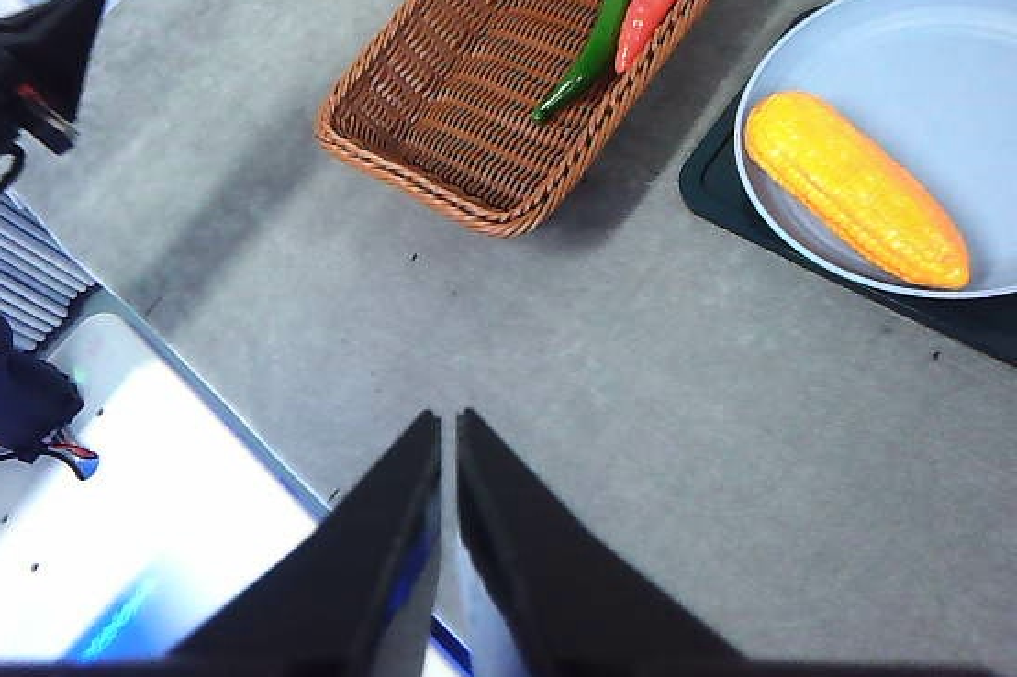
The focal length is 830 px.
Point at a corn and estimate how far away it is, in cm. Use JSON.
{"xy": [856, 188], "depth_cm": 40.9}
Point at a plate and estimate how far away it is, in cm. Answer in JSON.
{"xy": [926, 39], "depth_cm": 47.2}
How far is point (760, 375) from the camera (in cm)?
43.1
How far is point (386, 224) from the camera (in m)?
0.574
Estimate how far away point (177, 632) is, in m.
0.485
